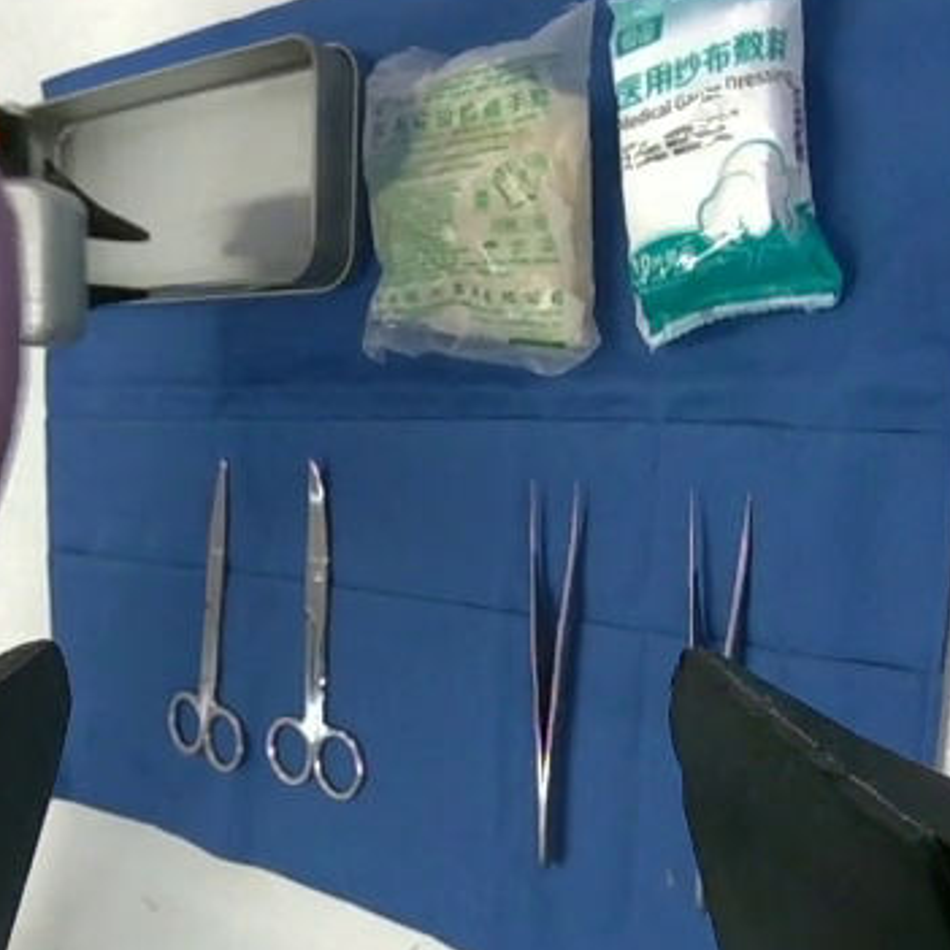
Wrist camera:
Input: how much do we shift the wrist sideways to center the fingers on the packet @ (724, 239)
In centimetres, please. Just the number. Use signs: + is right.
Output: 9.4
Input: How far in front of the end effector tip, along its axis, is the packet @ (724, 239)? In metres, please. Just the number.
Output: 0.172
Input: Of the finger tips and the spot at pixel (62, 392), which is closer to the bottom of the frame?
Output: the finger tips
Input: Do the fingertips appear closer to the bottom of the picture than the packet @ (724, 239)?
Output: yes
